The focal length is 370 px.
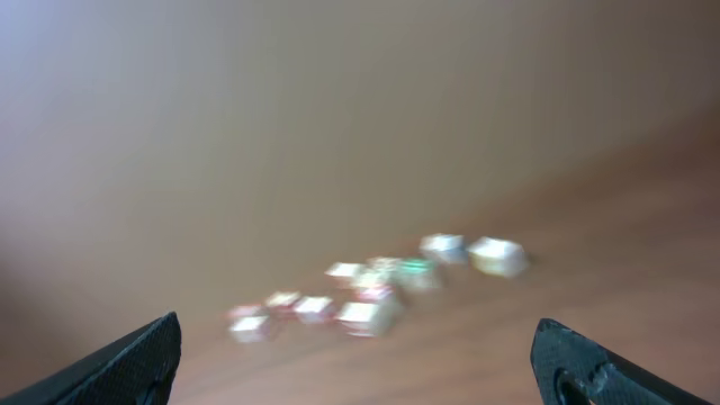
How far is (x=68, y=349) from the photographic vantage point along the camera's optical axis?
911 mm

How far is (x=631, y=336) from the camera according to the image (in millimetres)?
286

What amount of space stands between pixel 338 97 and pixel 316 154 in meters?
0.104

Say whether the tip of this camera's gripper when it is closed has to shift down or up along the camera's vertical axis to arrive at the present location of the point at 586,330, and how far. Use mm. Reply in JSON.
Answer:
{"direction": "down", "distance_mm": 76}

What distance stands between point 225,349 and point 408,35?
58.7cm

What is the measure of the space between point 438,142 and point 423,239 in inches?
6.33

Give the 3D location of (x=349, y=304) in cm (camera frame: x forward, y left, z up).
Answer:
(54.7, 1.1, -15.4)

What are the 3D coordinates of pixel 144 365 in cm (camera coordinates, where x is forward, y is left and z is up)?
(7.9, 4.7, -3.6)

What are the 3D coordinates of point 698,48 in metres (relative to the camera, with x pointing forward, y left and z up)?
(0.495, -0.466, 0.208)

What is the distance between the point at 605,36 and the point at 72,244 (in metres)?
1.046

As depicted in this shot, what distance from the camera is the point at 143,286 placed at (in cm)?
79.5

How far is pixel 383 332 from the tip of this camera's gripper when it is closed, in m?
0.376

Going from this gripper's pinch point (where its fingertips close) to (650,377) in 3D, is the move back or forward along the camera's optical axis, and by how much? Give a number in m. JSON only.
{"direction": "back", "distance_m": 0.031}

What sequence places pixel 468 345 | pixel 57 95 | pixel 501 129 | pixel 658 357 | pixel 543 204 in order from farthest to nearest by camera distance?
1. pixel 57 95
2. pixel 501 129
3. pixel 543 204
4. pixel 468 345
5. pixel 658 357

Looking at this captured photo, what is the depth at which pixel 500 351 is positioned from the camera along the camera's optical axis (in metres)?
0.337

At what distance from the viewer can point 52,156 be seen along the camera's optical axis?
2.282 ft

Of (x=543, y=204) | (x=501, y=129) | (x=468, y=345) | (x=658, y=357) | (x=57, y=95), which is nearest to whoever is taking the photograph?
(x=658, y=357)

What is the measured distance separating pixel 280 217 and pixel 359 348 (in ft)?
1.036

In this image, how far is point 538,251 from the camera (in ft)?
1.424

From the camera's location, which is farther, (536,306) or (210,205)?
(210,205)

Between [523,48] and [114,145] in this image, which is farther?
[114,145]

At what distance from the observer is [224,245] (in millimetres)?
725

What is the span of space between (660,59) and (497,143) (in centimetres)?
23.9

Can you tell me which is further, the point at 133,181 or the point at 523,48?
the point at 133,181

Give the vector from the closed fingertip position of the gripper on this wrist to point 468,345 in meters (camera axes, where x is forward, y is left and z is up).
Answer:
(0.266, -0.111, -0.109)

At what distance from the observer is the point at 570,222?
0.449 m

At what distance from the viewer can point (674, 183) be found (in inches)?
16.34
